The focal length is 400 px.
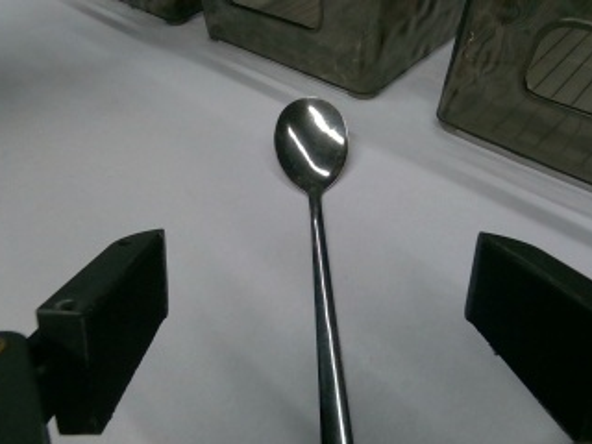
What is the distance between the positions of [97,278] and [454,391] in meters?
0.110

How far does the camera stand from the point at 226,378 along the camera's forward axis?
132 millimetres

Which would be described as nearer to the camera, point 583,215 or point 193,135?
point 583,215

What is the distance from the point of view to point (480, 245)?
0.309ft

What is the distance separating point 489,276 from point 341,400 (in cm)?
6.3

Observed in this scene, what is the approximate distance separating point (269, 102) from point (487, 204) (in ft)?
0.431

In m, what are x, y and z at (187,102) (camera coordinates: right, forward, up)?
(-0.067, 0.245, 0.074)

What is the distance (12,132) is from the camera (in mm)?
237

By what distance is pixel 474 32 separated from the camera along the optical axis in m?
0.173

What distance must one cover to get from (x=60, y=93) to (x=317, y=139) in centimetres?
19.1

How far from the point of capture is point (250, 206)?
0.183m

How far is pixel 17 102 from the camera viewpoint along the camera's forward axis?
0.852 ft

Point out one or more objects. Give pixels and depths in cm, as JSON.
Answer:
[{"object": "spoon", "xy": [315, 230], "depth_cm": 17.1}]

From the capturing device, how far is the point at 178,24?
0.321 m

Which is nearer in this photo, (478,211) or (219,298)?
(219,298)

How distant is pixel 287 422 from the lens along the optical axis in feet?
0.401

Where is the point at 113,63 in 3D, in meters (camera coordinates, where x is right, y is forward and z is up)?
(-0.133, 0.286, 0.116)

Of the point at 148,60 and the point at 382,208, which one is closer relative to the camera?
the point at 382,208
